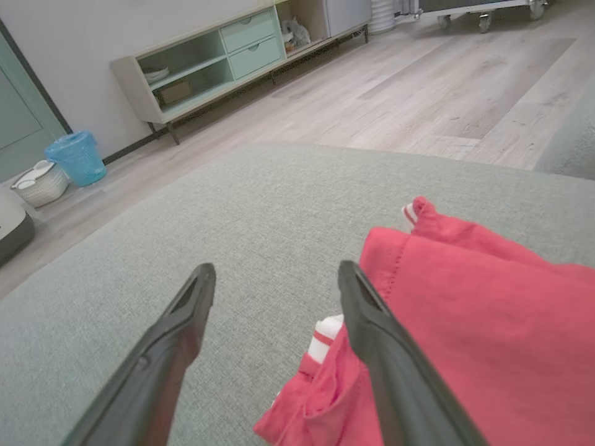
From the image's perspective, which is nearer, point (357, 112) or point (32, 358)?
point (32, 358)

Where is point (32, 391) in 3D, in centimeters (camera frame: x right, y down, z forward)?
(-20.6, 13.1, 20.6)

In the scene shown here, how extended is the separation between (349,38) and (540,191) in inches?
125.51

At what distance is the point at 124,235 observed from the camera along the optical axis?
1.168 ft

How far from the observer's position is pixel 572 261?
7.25 inches

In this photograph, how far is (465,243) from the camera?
0.550ft

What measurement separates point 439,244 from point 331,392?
80 millimetres

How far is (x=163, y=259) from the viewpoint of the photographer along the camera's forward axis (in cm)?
28.4

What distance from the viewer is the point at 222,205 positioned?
1.122 feet

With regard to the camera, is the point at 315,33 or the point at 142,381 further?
the point at 315,33

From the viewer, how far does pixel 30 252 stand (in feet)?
4.082

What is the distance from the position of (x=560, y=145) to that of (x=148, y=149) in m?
2.006

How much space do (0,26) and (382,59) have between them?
2160mm

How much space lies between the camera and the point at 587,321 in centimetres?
10.6

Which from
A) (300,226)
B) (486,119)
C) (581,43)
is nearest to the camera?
(300,226)

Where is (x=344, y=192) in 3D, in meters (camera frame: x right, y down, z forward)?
(0.045, -0.029, 0.306)

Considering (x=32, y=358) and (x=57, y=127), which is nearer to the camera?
(x=32, y=358)

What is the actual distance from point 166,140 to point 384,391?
2.163 meters

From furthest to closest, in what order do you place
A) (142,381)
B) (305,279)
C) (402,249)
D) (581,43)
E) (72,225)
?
(581,43) > (72,225) > (305,279) > (402,249) > (142,381)

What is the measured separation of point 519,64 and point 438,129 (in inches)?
28.26

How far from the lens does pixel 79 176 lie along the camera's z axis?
1.688m

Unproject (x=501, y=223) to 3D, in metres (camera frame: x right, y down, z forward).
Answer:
(0.142, 0.001, 0.224)

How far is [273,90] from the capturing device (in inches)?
88.87
